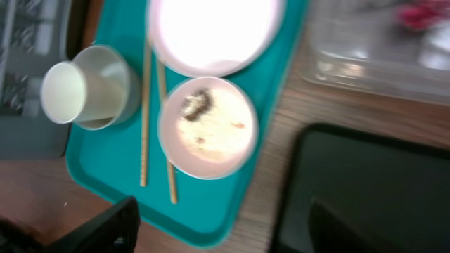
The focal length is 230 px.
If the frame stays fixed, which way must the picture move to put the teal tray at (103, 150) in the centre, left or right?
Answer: right
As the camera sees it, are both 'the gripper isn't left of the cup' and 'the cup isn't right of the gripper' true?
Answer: yes
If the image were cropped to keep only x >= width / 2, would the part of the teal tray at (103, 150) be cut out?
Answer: yes
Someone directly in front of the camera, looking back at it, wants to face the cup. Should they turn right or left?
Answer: right
